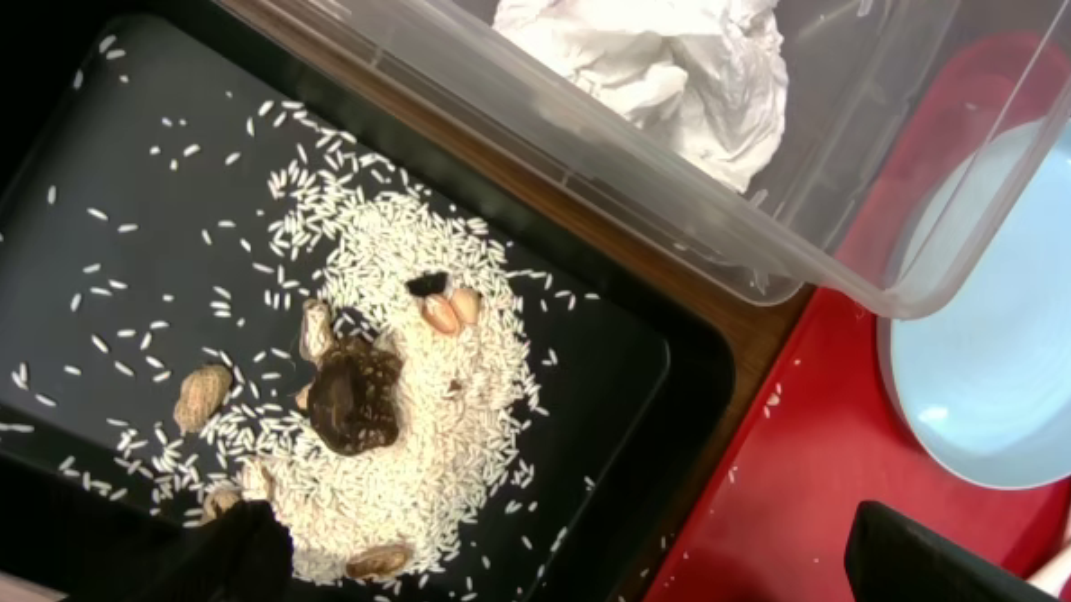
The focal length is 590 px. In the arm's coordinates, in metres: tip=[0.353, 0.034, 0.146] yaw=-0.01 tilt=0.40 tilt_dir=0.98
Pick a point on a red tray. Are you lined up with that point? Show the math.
Red tray: at (826, 453)
Going straight down, the gripper lands at: (482, 363)
Offset right in the picture ≈ 0.172 m
Offset up in the picture ≈ -0.052 m
Picture right, in the arm's axes = (cos(yaw), sin(yaw)) = (cos(-0.01), sin(-0.01)) = (1.000, -0.010)
Picture up, in the arm's axes = (-sin(yaw), cos(yaw)) = (0.010, 1.000)
Move = offset right × picture right + offset up × picture up = 0.172 × (1.000, -0.010) + (-0.052) × (0.010, 1.000) = (0.171, -0.054) m
Goal = tip + move = (0.353, 0.034) + (0.171, -0.054) = (0.524, -0.020) m
Distance to move = √(0.171² + (-0.054)²) = 0.179 m
Lined up (within 0.02 m)? 0.179 ≥ 0.02, so no
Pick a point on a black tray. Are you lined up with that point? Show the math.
Black tray: at (633, 399)
Going straight down, the gripper lands at: (482, 363)
Offset right in the picture ≈ 0.068 m
Offset up in the picture ≈ -0.019 m
Picture right, in the arm's axes = (cos(yaw), sin(yaw)) = (cos(-0.01), sin(-0.01)) = (1.000, -0.010)
Picture up, in the arm's axes = (-sin(yaw), cos(yaw)) = (0.010, 1.000)
Move = offset right × picture right + offset up × picture up = 0.068 × (1.000, -0.010) + (-0.019) × (0.010, 1.000) = (0.068, -0.020) m
Goal = tip + move = (0.353, 0.034) + (0.068, -0.020) = (0.421, 0.014) m
Distance to move = √(0.068² + (-0.020)²) = 0.071 m
Lined up (within 0.02 m)? 0.071 ≥ 0.02, so no
